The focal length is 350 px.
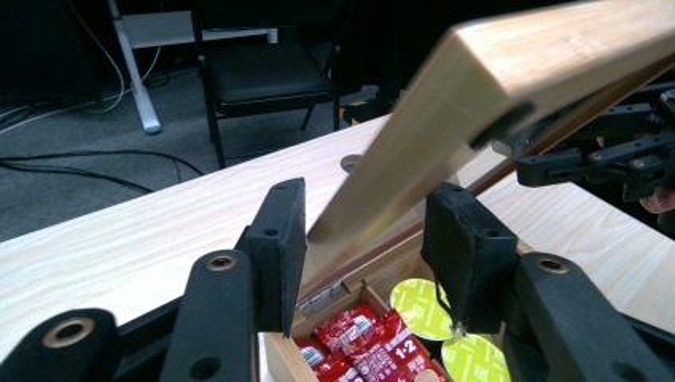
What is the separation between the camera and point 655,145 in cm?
21.2

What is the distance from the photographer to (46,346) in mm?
51

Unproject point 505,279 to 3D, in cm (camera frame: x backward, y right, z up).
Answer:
(-7.6, 3.7, -1.9)

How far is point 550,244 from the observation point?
0.41 m

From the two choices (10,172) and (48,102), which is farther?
(48,102)

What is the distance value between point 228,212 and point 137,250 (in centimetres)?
10.1

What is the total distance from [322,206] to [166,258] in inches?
7.13

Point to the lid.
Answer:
(494, 72)

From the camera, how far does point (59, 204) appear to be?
1.24 m

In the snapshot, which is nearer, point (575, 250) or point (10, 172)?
point (575, 250)

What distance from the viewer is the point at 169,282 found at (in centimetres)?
33.3

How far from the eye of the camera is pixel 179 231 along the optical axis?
1.247 feet

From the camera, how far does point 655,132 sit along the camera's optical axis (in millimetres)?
235

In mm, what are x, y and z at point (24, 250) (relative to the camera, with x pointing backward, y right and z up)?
(-346, -316, -60)

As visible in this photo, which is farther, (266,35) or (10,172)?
(266,35)

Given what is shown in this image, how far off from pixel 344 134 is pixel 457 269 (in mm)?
485

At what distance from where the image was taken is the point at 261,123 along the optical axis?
176.5cm

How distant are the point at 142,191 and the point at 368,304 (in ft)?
4.33
